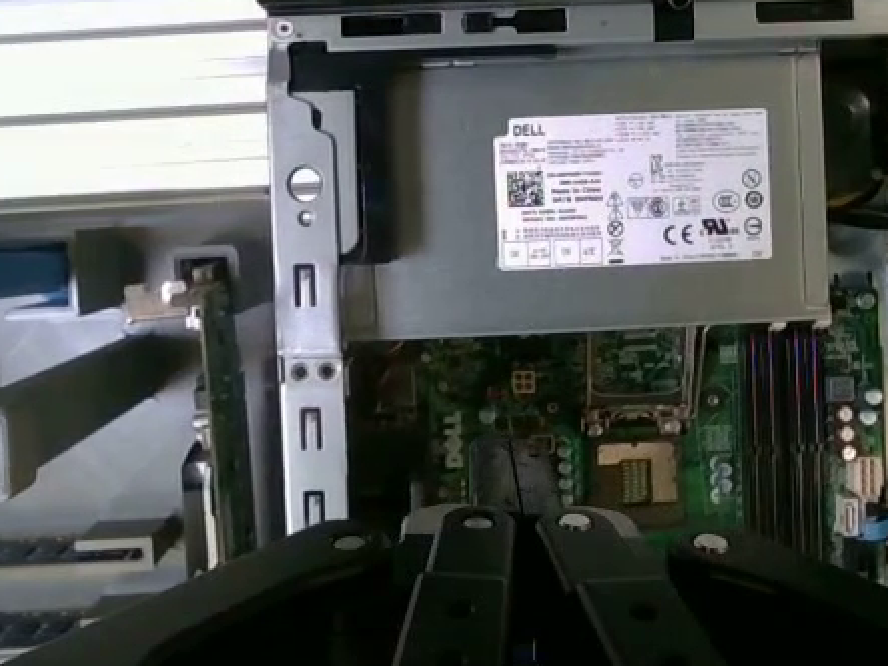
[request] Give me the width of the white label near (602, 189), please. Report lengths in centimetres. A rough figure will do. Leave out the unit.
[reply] 4
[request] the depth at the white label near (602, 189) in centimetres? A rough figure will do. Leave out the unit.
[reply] 22
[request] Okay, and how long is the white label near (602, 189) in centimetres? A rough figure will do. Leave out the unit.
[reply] 8
